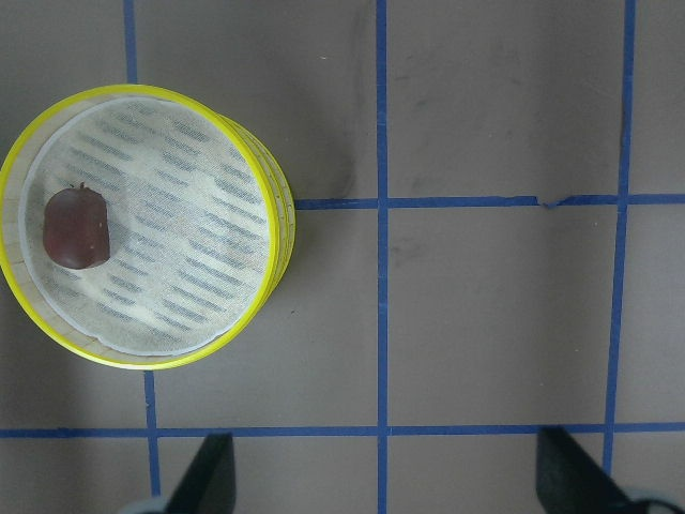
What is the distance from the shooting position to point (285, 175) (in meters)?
0.491

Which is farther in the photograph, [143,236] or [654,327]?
[654,327]

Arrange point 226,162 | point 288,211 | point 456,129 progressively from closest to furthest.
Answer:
point 226,162
point 288,211
point 456,129

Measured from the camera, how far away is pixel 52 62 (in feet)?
1.576

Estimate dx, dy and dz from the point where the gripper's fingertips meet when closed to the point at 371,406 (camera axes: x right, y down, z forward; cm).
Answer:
(1.7, 9.9, 36.1)

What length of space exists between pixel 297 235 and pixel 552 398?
315mm

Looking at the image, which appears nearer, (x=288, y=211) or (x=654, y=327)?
(x=288, y=211)

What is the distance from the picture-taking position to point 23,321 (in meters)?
0.514

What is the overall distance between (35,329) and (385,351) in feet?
1.193

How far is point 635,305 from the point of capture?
505 mm

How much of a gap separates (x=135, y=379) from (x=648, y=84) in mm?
592

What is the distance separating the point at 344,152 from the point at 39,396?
0.410 metres

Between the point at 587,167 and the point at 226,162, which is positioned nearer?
the point at 226,162

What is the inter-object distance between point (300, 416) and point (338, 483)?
0.282 ft

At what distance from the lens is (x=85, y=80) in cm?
48.2

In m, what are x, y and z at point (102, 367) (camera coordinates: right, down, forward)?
(-0.253, 0.116, 0.519)

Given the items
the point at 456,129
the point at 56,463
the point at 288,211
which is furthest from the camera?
the point at 56,463

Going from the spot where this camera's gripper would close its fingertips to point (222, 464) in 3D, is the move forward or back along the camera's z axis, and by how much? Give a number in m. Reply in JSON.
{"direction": "back", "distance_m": 0.030}

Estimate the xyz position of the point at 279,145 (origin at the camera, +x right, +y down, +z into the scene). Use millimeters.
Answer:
(-64, -110, 488)

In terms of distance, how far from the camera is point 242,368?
0.518 meters

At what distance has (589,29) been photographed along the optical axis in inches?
18.54

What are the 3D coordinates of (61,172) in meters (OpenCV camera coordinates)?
(-0.233, -0.069, 0.409)

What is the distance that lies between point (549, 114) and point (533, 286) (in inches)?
6.68

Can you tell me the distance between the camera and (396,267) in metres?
0.502

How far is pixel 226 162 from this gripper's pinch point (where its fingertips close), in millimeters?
299

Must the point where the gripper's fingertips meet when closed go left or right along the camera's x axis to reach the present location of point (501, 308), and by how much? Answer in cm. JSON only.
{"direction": "right", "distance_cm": 14.8}

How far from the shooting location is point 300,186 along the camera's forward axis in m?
0.493
